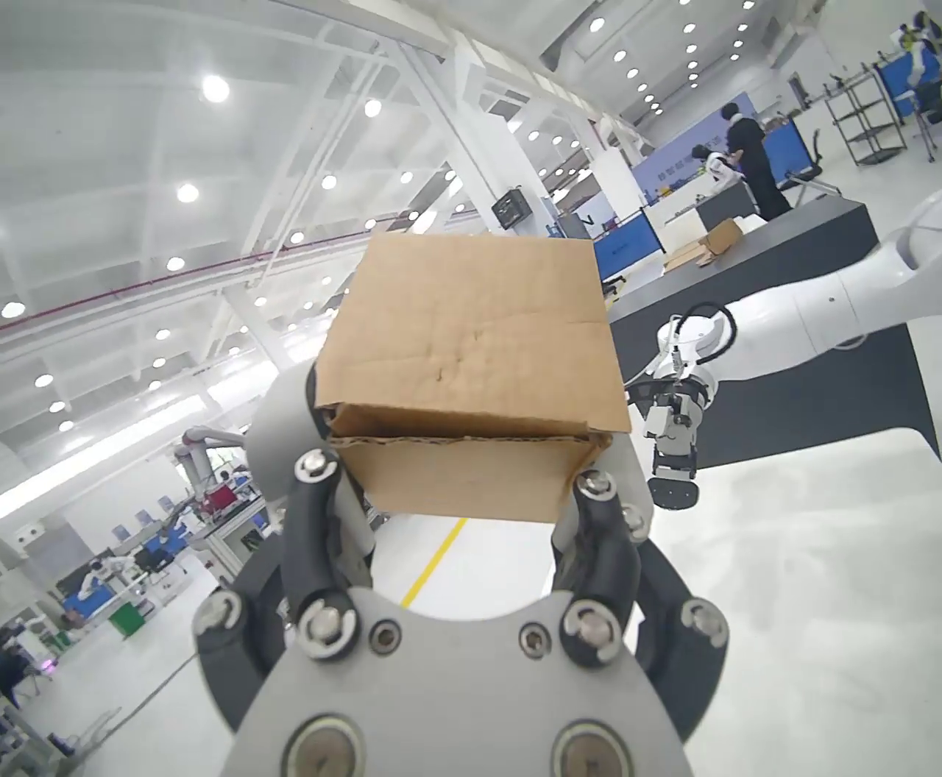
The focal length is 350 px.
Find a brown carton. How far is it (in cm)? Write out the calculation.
Position in the image: (469, 379)
Edges: (317, 369), (622, 383)
Size in the image = √((622 - 317)² + (383 - 369)²) = 305 px
Physical size ≈ 7.8 cm
Distance = focal length × physical size / size in the image = 350 × 7.8 / 305 = 9.0 cm
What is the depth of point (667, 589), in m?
0.078
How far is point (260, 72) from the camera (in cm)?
416.9
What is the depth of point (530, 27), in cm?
565.8
